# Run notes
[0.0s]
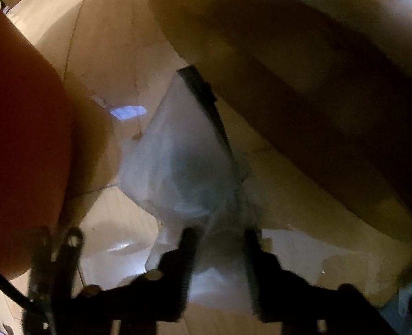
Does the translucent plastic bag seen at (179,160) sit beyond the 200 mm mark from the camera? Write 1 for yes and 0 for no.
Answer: 0
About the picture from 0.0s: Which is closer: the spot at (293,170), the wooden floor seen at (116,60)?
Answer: The spot at (293,170).
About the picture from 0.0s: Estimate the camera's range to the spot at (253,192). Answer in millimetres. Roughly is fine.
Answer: 129 mm.
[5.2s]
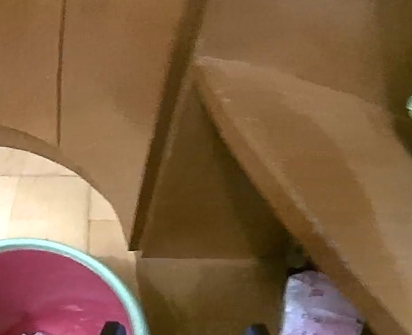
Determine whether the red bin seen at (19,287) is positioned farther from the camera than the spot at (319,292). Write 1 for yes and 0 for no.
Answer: 0
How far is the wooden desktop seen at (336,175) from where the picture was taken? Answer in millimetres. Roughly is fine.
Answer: 223 mm.
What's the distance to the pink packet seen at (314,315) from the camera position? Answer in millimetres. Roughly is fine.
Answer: 452 mm.
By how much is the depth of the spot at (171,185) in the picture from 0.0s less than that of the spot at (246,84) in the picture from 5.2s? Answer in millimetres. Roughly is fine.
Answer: 143 mm.
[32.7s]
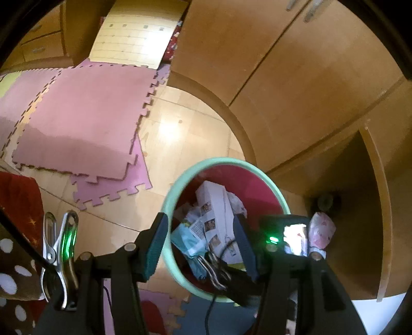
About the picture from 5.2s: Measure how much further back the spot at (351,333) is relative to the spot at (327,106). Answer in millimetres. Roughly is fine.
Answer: 162 mm.
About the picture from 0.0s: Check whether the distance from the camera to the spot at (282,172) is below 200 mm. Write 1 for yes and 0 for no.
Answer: 1
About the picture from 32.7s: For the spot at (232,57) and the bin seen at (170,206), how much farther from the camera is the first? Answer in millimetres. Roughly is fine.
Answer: 174 mm.
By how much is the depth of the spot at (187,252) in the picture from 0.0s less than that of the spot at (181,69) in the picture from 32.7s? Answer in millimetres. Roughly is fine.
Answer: 410 mm.
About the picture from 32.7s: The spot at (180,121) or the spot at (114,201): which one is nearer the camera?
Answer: The spot at (114,201).
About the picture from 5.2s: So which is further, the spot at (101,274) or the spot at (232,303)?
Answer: The spot at (232,303).
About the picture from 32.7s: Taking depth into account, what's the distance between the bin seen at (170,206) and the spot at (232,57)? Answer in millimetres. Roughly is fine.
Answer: 459 mm.
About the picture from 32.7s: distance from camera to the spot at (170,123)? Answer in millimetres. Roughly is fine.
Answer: 559 mm.
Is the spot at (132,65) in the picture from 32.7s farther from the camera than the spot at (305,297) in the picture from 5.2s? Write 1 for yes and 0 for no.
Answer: 1
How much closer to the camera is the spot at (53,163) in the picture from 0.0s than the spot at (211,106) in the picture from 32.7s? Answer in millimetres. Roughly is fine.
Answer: 528 mm.
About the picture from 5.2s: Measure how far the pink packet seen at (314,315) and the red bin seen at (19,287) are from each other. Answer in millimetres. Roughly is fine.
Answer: 423 mm.
